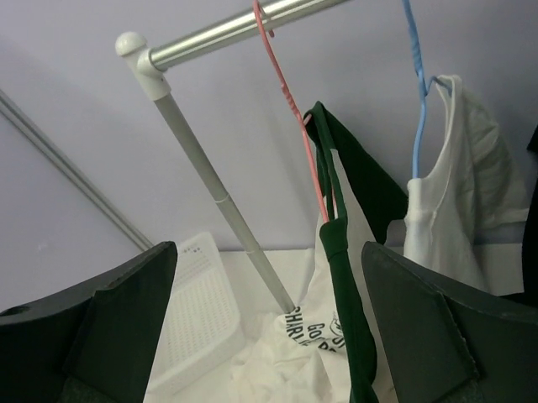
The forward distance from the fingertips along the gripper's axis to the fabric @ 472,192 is 0.193 m.
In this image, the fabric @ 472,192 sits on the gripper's right.
